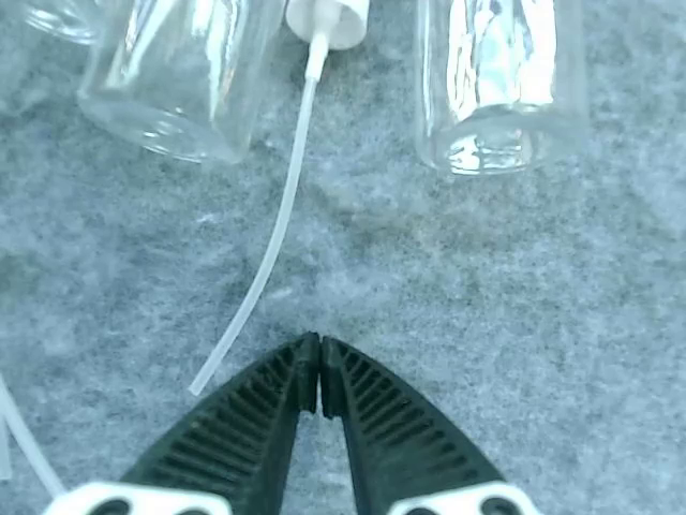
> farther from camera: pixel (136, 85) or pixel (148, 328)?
pixel (148, 328)
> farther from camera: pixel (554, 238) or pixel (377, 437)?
pixel (554, 238)
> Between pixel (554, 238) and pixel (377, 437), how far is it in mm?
80
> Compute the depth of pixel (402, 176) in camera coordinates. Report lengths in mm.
141
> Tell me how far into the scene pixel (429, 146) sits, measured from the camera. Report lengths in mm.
136
